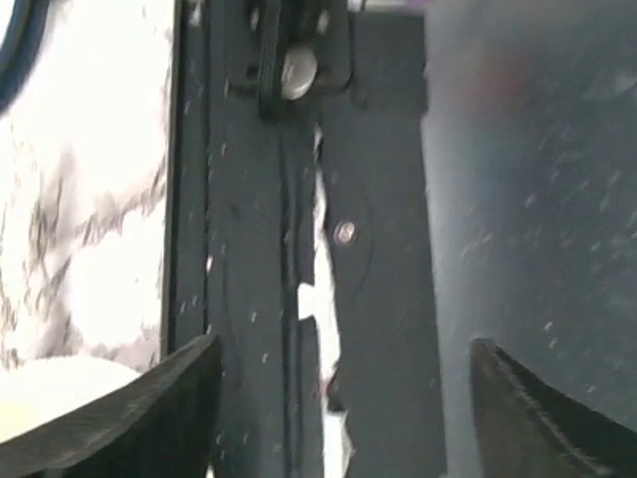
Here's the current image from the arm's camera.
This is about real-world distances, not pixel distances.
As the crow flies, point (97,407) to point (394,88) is twelve inches.
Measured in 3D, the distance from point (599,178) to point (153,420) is twelve inches.
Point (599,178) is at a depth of fourteen inches.
